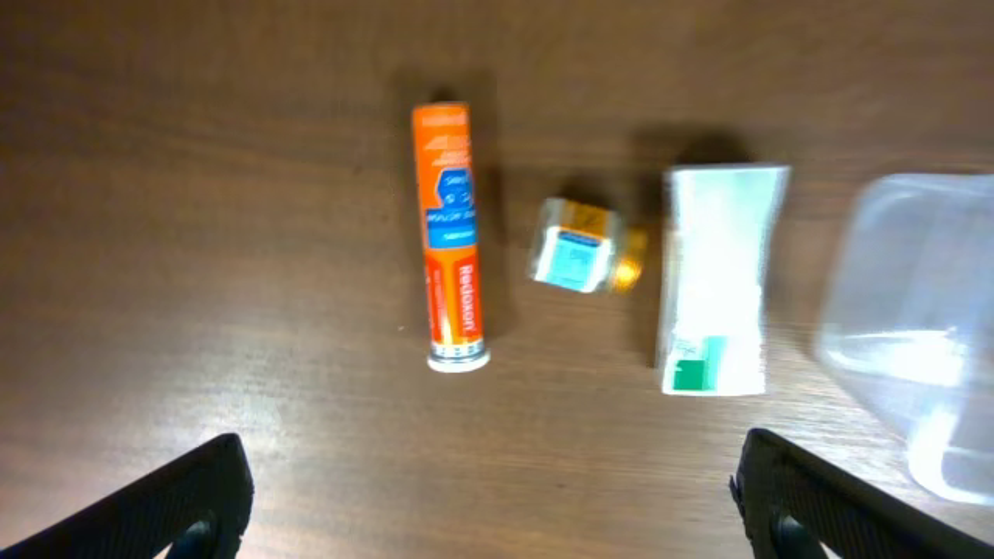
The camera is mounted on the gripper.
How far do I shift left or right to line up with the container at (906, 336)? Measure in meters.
0.232 to the right

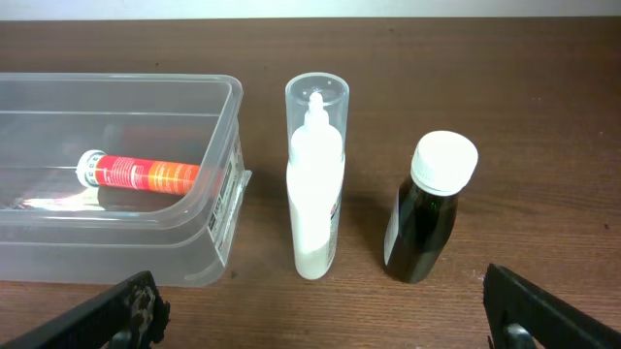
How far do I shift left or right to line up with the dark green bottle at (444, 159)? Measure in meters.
0.067 to the right

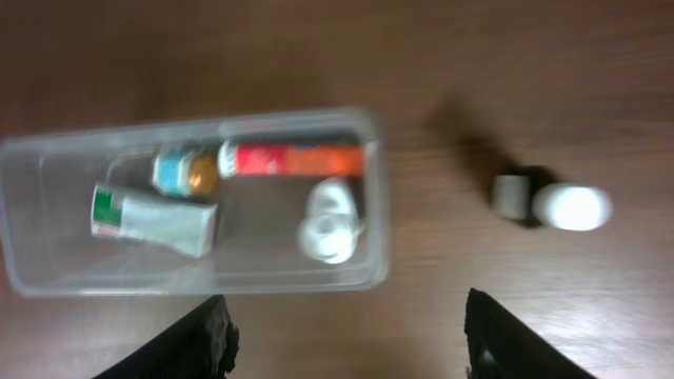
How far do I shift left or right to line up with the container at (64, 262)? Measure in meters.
0.316 to the left

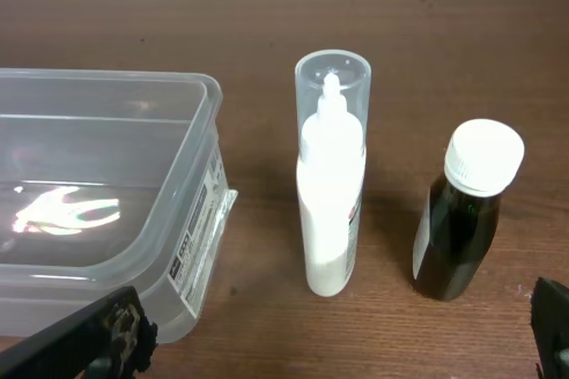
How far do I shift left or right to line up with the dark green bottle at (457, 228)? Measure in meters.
0.064 to the right

